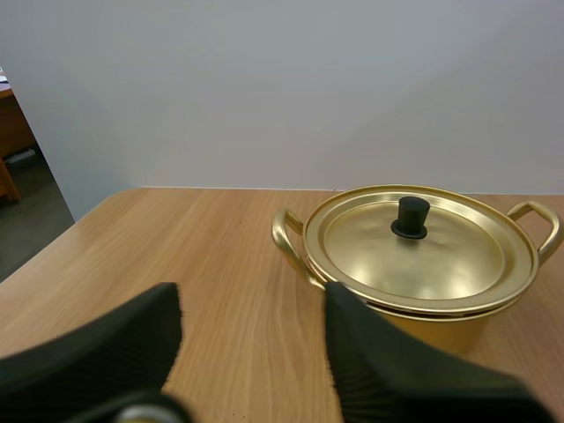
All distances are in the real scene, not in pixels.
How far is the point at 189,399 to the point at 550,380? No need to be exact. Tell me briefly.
Roughly 0.25 m.
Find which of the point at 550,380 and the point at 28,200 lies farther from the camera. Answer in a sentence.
The point at 28,200 is deeper.
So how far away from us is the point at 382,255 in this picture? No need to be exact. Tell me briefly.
Looks like 0.25 m.
